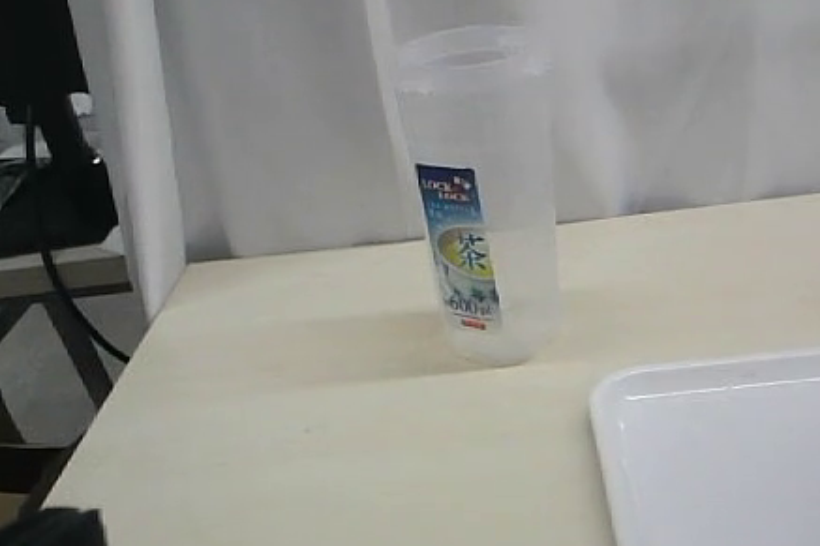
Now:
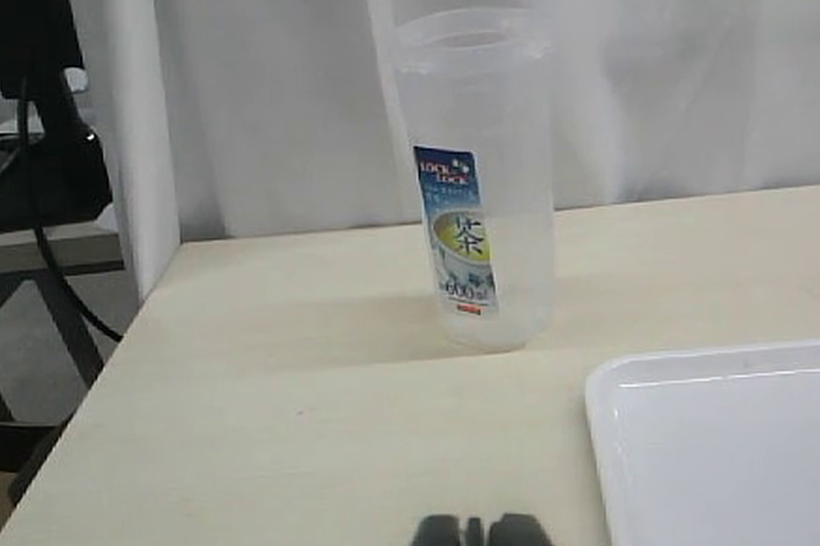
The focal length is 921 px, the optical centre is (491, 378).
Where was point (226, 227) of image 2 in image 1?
[231, 247]
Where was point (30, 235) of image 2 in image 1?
[37, 259]
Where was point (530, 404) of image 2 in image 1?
[535, 418]
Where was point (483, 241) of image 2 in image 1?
[486, 256]
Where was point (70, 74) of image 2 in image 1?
[75, 98]
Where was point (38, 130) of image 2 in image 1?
[45, 154]
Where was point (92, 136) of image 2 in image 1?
[98, 159]
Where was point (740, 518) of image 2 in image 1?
[747, 529]
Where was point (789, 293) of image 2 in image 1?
[792, 302]
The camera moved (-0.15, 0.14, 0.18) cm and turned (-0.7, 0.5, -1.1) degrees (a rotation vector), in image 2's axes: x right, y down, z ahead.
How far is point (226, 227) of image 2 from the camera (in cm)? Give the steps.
Same point in image 1: (231, 247)
Lens distortion: small
Without the rotation = (231, 247) rotated by (0.7, -0.5, 1.1) degrees = (224, 230)
Shift in y = 230 − 227 = 3 px, too small to triangulate
Estimated depth ≈ 68.4 cm
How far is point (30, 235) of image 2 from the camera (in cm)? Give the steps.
Same point in image 1: (37, 259)
Lens distortion: small
Without the rotation = (37, 259) rotated by (0.7, -0.5, 1.1) degrees = (29, 238)
Shift in y = 238 − 235 = 3 px, too small to triangulate
Estimated depth ≈ 74.4 cm
